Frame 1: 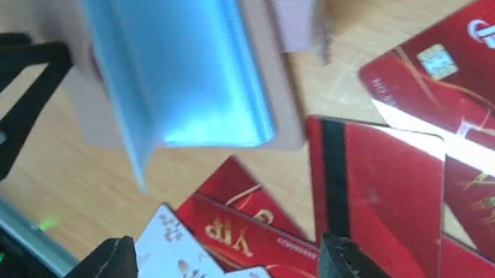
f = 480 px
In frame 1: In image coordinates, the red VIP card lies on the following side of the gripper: right.
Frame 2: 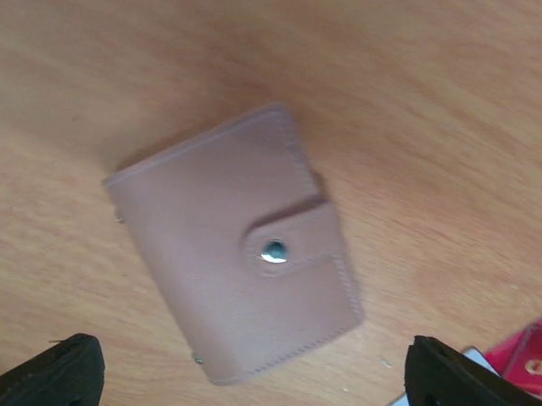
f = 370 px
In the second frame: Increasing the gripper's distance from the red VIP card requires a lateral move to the left.
